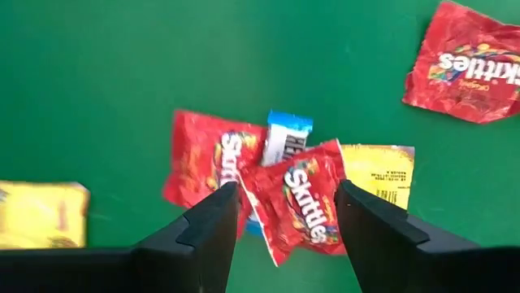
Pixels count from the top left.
Prompt: Reading the image from right to left, which do you come to first, the red candy packet located at (x=291, y=186) or the yellow packet located at (x=378, y=163)?
[1] the red candy packet [2] the yellow packet
Response: [2] the yellow packet

Prompt: If a divider is placed between the red candy packet located at (x=291, y=186) and the yellow packet located at (x=378, y=163), on which side of it in the image does the yellow packet located at (x=378, y=163) end up, left or right?
[1] left [2] right
Response: [2] right

